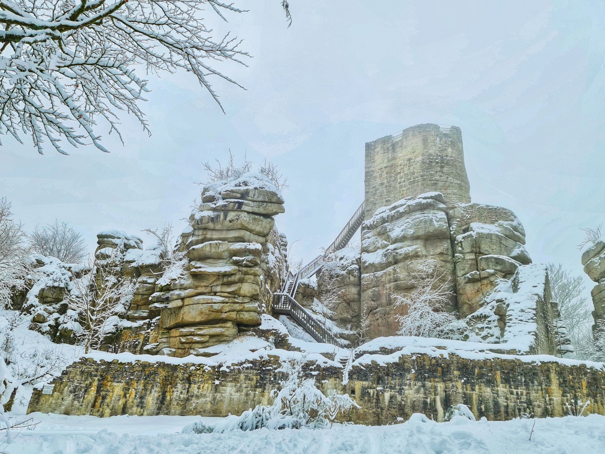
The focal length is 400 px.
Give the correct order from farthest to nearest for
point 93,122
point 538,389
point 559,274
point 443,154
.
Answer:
point 559,274 → point 443,154 → point 538,389 → point 93,122

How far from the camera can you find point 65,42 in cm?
383

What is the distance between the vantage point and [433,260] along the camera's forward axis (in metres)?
18.4

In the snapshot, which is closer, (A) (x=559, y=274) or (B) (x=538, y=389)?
(B) (x=538, y=389)

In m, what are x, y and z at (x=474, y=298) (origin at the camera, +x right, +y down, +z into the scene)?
(7.34, 3.05, 16.89)

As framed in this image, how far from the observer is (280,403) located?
22.1 ft

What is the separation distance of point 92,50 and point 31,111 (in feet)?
2.92

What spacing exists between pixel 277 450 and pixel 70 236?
38.5m

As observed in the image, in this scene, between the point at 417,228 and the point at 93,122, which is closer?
the point at 93,122

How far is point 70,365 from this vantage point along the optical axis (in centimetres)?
1055

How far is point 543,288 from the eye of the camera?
14.3 m

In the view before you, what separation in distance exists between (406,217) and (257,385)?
12789 mm

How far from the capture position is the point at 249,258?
52.4 ft

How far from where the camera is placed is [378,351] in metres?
11.8

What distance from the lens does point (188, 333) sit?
1481 centimetres

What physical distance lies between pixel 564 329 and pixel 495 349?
10.4 metres

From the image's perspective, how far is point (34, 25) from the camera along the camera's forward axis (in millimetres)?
3434

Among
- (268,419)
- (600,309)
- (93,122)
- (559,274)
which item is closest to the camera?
(93,122)

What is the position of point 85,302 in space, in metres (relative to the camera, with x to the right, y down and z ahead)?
(-9.16, 3.20, 16.69)

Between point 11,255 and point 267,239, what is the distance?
35.4 ft

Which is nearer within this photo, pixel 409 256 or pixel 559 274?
pixel 409 256

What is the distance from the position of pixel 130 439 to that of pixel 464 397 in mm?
7956

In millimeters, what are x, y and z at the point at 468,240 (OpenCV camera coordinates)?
(7659, 608, 18203)
